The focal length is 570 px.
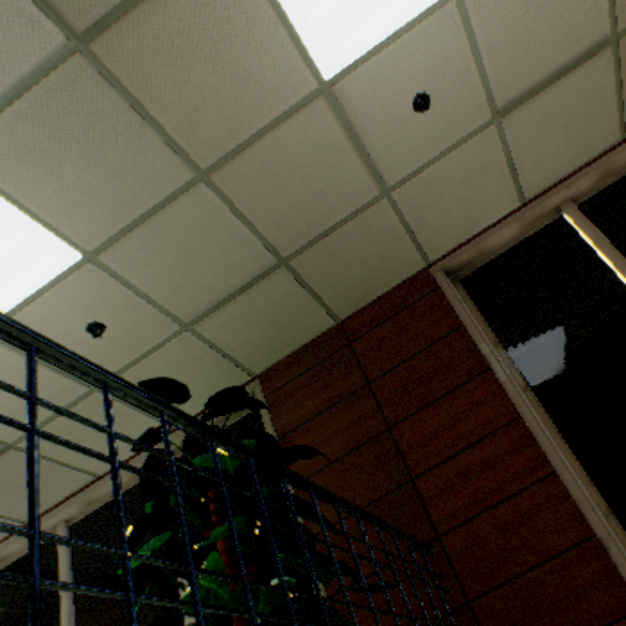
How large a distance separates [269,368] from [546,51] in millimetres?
3550

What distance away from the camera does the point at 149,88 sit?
3.70 metres

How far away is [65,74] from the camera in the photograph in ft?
11.6

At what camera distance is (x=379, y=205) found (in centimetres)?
472

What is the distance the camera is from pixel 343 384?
5.14 meters

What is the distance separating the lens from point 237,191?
14.1 feet

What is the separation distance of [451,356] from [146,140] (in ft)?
8.97

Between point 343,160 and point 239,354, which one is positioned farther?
point 239,354

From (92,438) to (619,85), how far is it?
18.3ft

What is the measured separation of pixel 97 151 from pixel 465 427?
3.15 metres

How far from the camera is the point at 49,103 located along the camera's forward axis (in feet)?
11.9

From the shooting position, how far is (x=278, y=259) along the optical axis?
4832mm

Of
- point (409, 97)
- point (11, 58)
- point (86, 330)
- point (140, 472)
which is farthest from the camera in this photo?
point (86, 330)

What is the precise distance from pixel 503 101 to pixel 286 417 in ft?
10.4

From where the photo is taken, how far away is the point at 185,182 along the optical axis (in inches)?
163

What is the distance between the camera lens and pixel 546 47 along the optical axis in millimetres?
4166

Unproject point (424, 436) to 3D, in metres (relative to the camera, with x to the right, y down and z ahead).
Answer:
(0.91, 1.01, 4.46)

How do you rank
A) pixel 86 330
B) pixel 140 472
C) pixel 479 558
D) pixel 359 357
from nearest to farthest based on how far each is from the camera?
1. pixel 140 472
2. pixel 479 558
3. pixel 86 330
4. pixel 359 357

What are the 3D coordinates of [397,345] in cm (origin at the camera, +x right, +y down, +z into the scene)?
(77, 31, 506)

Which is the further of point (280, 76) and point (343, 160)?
point (343, 160)

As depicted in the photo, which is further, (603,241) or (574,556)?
(603,241)

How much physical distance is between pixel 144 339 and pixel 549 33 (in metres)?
3.87

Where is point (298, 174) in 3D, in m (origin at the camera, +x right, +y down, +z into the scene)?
(-0.07, -0.97, 4.34)
